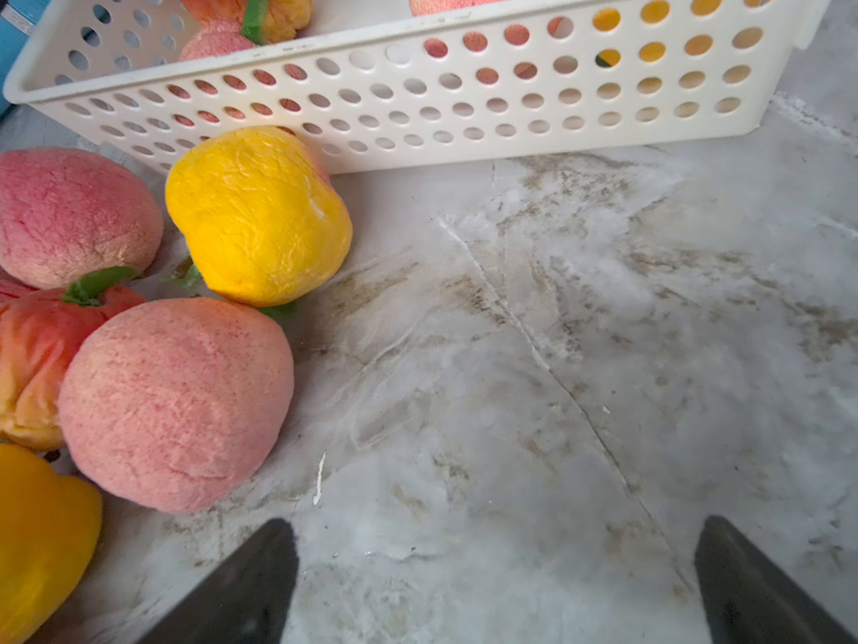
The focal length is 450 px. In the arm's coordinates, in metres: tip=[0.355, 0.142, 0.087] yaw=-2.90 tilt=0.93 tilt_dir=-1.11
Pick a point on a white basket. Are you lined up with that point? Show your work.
White basket: at (383, 105)
Where the gripper would land if lowered vertically: (554, 530)
Error right in the picture ≈ -0.054 m
Error up in the picture ≈ 0.143 m
Picture right, in the arm's axes = (cos(yaw), sin(yaw)) = (cos(-2.90), sin(-2.90)) = (-0.971, -0.239)
Picture up, in the arm's axes = (-sin(yaw), cos(yaw)) = (0.239, -0.971)
Move = error right · picture right + error up · picture up = -0.054 · (-0.971, -0.239) + 0.143 · (0.239, -0.971) = (0.087, -0.126) m
Goal = tip + move = (0.355, 0.142) + (0.087, -0.126) = (0.442, 0.016) m
Distance to move = √(0.087² + (-0.126)²) = 0.153 m
Lined up (within 0.02 m)? 0.153 ≥ 0.02, so no
